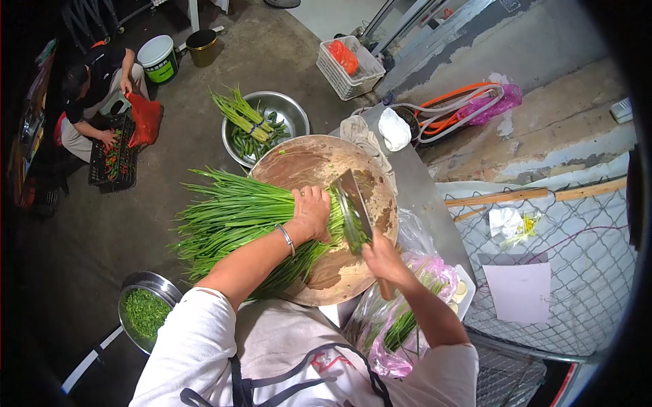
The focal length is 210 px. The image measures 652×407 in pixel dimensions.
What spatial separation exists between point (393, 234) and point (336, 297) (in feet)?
0.86

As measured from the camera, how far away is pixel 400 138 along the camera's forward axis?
2.344 ft

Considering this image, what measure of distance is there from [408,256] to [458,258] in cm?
44.4

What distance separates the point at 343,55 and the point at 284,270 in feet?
4.97

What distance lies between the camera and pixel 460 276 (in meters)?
0.71

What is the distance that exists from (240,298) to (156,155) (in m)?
1.39

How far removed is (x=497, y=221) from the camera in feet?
2.30

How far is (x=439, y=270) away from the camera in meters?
0.54

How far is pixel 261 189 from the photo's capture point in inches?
19.35

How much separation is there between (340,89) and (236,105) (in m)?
0.84

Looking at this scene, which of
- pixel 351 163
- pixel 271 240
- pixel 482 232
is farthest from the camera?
pixel 482 232

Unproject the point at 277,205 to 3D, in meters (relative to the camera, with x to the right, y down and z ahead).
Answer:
(-0.101, 0.014, 0.461)

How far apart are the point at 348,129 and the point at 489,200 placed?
71.9 cm

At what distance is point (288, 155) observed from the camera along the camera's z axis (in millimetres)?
541

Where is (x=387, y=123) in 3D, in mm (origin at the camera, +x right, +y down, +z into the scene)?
(241, -282, 721)

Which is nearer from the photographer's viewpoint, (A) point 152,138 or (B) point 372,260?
(B) point 372,260

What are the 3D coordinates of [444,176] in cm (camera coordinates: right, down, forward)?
(61.7, -11.4, 93.2)

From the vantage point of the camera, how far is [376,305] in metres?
0.56

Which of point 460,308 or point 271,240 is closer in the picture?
point 271,240

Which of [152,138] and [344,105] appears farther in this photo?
[344,105]

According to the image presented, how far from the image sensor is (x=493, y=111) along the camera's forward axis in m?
0.83

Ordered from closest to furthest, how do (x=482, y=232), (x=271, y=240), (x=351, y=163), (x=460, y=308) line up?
(x=271, y=240) < (x=351, y=163) < (x=460, y=308) < (x=482, y=232)

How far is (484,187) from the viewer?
28.11 inches
